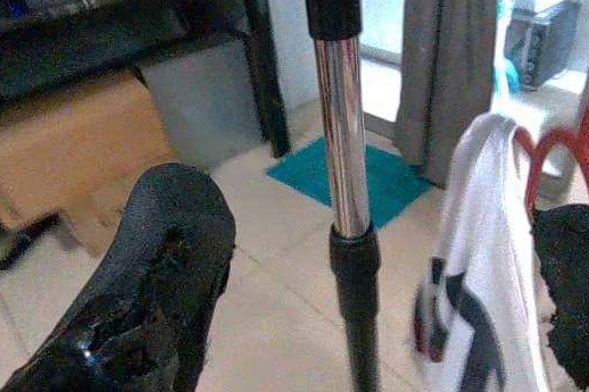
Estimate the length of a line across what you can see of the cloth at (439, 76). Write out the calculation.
Actual size ≈ 24.0 cm
Endpoints: (401, 74), (493, 81)
Apparent size = √((493 - 401)² + (81 - 74)²) = 92 px
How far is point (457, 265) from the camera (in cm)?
30.2
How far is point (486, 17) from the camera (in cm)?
101.7
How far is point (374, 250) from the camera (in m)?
0.296
